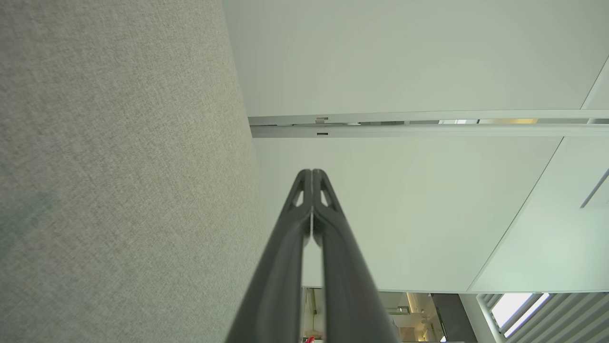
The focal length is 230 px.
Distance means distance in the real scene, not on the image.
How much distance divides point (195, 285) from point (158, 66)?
0.21m

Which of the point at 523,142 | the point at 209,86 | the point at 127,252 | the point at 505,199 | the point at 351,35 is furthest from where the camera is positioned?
the point at 505,199

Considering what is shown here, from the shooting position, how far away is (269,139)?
2.514 ft

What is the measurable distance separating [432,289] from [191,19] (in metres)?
1.53

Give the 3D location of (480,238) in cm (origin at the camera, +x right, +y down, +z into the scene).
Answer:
(76.0, 34.0, 99.7)

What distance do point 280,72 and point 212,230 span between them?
501 mm

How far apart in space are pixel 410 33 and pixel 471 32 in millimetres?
152

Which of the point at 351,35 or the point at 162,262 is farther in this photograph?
the point at 351,35

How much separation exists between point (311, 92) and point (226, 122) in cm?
40.3

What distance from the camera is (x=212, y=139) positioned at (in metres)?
0.28

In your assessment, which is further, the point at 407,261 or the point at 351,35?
the point at 407,261

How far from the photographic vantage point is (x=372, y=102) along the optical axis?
68.1 cm

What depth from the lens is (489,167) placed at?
0.79 m

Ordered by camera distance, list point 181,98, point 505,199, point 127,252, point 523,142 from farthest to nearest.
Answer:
point 505,199
point 523,142
point 181,98
point 127,252

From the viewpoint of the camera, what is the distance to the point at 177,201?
8.36 inches

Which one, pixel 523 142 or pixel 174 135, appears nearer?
pixel 174 135

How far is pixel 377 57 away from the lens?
0.61 metres

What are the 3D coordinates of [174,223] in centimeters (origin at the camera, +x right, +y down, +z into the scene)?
(-12.1, 5.6, 20.7)

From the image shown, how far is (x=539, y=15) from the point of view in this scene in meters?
0.54

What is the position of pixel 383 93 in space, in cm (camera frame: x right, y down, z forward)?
(21.8, -19.6, 66.3)

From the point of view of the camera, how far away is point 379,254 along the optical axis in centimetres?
107.2

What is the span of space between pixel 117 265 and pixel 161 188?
6.4 centimetres

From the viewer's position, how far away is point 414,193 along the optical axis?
2.847 feet
